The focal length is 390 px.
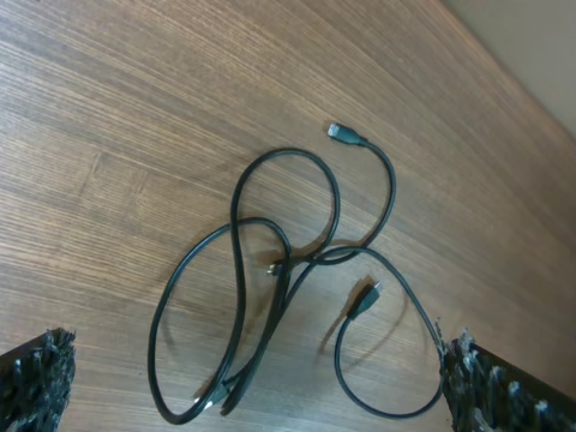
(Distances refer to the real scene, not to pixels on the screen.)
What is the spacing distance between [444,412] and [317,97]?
46.7 centimetres

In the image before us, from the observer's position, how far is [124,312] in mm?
310

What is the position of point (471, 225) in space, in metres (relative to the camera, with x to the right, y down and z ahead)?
(0.229, 0.011, 0.503)

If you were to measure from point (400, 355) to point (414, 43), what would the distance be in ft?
1.170

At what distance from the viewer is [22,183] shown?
26.0cm

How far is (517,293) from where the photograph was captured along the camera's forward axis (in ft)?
1.914

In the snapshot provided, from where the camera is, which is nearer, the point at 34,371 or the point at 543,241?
the point at 34,371

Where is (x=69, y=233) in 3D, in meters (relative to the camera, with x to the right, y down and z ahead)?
(-0.164, 0.013, 0.280)

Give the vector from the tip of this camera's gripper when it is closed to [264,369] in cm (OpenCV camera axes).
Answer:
(-1.7, 12.0, 29.4)

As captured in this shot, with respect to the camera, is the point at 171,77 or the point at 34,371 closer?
the point at 34,371

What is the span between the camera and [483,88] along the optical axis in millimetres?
469

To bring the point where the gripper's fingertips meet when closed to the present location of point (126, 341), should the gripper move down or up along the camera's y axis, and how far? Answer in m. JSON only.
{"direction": "down", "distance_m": 0.071}

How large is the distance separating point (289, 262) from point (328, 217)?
0.059 meters

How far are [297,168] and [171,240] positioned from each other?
5.21 inches

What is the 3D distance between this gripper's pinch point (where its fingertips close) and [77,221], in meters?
0.242

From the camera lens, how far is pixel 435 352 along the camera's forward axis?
1.689 ft

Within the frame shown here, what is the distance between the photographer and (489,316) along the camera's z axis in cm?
55.9

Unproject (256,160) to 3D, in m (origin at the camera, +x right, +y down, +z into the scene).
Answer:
(-0.029, -0.049, 0.344)

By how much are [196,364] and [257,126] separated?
22.2 centimetres

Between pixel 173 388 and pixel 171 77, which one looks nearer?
pixel 171 77

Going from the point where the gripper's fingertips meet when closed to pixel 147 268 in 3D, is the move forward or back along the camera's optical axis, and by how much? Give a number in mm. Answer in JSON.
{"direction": "forward", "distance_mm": 218}

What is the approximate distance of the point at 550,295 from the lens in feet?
2.064

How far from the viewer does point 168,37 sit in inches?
11.44

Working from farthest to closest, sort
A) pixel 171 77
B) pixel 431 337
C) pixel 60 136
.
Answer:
pixel 431 337, pixel 171 77, pixel 60 136

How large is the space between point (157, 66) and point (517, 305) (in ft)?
1.912

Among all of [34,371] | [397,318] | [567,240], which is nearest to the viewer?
[34,371]

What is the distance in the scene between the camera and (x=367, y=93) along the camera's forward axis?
0.389 m
